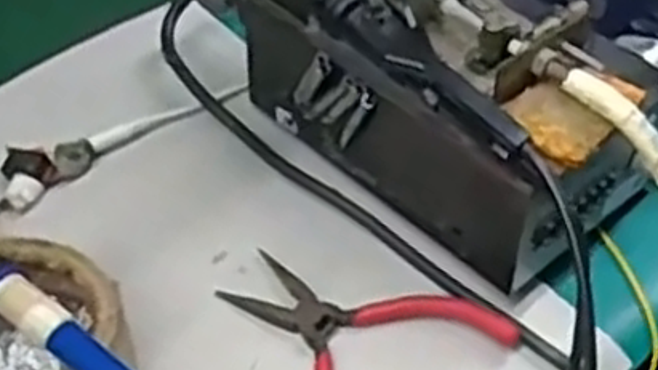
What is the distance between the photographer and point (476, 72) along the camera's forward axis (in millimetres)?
474

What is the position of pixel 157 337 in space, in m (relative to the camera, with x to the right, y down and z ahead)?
(-0.073, 0.065, 0.475)

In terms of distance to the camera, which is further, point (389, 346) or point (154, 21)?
point (154, 21)

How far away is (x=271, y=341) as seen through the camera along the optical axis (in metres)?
0.465

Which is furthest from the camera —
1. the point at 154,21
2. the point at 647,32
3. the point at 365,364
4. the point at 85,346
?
the point at 154,21

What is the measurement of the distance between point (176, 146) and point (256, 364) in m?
0.127

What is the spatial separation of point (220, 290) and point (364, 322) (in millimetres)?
66

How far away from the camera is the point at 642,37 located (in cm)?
50.7

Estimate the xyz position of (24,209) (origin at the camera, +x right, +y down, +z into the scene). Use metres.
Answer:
(-0.138, 0.011, 0.512)

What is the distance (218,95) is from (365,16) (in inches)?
5.30

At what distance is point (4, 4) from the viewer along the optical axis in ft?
2.305

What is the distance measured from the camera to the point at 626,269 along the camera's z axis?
1.608ft

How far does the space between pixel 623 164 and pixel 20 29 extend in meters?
0.415

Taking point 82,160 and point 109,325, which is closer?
point 109,325

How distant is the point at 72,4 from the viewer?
736 mm

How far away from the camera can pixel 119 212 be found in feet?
1.689

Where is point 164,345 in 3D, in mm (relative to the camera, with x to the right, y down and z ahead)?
(-70, 69, 473)

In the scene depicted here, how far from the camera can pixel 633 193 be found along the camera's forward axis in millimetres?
504

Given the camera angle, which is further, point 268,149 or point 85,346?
point 268,149

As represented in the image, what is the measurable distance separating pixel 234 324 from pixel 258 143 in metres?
0.106

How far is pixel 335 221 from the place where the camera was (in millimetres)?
509

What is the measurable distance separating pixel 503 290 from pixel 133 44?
0.242 meters

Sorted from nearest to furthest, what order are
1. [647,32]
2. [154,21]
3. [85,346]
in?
[85,346], [647,32], [154,21]
